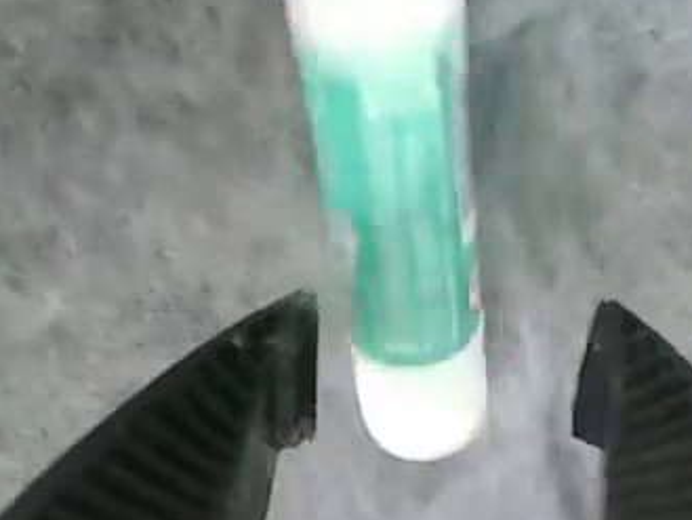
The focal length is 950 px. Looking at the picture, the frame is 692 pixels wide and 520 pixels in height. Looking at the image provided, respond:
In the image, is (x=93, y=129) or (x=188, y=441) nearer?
(x=188, y=441)

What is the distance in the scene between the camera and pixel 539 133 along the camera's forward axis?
13.4 centimetres

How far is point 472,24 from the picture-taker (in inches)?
4.93

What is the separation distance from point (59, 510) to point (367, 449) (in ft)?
0.31

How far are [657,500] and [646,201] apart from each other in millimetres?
58

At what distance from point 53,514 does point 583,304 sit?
90 mm

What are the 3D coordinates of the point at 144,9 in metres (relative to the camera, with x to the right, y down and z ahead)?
(-0.028, -0.035, 0.131)

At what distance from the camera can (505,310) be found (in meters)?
0.16

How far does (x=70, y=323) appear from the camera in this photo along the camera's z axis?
171mm

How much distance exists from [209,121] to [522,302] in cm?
5.8

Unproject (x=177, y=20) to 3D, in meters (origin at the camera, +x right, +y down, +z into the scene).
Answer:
(-0.023, -0.033, 0.131)

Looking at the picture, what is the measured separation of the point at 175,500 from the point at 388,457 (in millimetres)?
88

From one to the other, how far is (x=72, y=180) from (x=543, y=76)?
0.07 meters

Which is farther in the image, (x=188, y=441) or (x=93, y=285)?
(x=93, y=285)

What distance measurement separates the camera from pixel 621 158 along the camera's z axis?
135 mm

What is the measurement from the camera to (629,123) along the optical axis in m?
0.13

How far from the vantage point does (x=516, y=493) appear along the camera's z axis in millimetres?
184

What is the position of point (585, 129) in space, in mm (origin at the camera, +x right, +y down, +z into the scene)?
(34, -19, 133)

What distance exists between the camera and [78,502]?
0.316 ft

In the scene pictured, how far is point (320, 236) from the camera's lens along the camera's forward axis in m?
0.15
